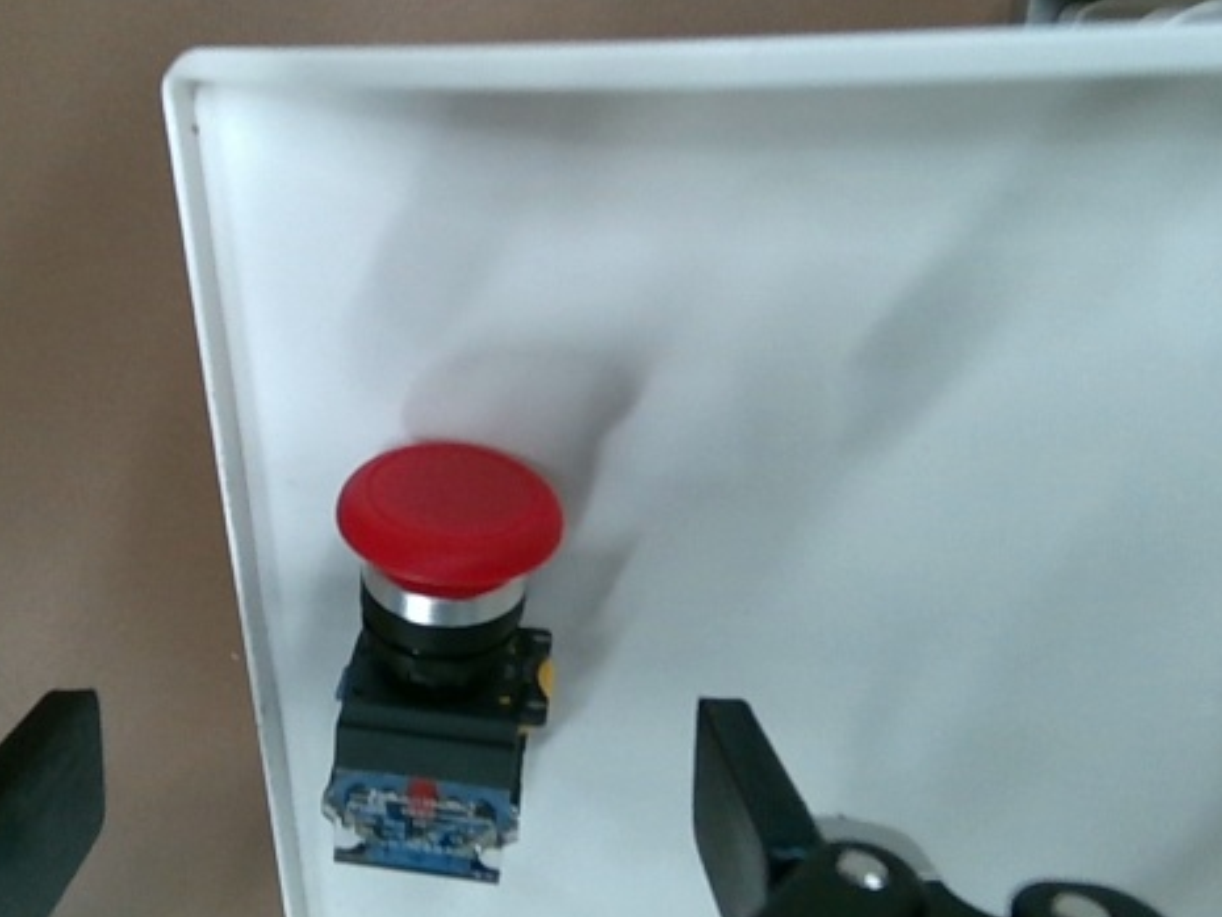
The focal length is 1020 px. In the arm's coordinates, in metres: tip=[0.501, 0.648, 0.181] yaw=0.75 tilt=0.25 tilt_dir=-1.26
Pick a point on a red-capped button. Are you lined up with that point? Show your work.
Red-capped button: at (453, 518)
Where the gripper would land: (418, 675)
Error right in the image ~ 0.007 m
Error up in the image ~ 0.028 m
Image right, in the arm's axes = (cos(yaw), sin(yaw)) = (cos(0.75), sin(0.75)) = (0.732, 0.682)
Image up, in the arm's axes = (-sin(yaw), cos(yaw)) = (-0.682, 0.732)
Move = error right * image right + error up * image up = 0.007 * (0.732, 0.682) + 0.028 * (-0.682, 0.732) = (-0.014, 0.025) m
Goal = tip + move = (0.501, 0.648) + (-0.014, 0.025) = (0.487, 0.673) m
Distance to move = sqrt((-0.014)**2 + 0.025**2) = 0.029 m
Lined up (within 0.02 m)? 0.029 >= 0.02, so no
